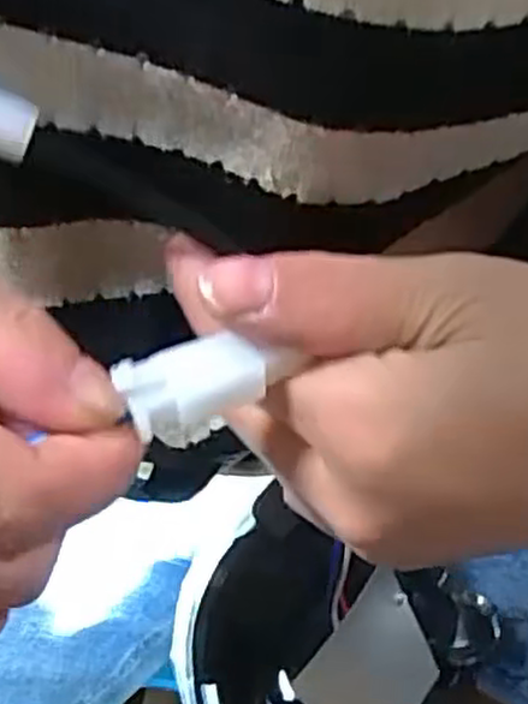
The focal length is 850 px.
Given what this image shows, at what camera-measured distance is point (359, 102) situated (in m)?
0.198

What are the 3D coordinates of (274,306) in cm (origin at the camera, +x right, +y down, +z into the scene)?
(0.2, -0.7, 15.5)

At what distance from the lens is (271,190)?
0.726 ft

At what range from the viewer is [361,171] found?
0.215 meters

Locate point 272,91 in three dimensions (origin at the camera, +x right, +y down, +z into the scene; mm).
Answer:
(2, -56, 200)

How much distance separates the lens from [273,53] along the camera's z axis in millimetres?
193

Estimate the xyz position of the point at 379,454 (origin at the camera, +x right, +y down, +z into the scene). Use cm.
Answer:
(2.1, 2.0, 15.5)

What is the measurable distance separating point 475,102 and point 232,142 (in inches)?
2.27

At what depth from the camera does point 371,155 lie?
21.1 centimetres

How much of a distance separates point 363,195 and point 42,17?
0.084 m

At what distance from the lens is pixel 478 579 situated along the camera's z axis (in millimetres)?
377

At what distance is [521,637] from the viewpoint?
0.368 metres

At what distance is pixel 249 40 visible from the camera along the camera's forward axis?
7.63 inches

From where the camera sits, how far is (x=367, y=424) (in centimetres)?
15.7
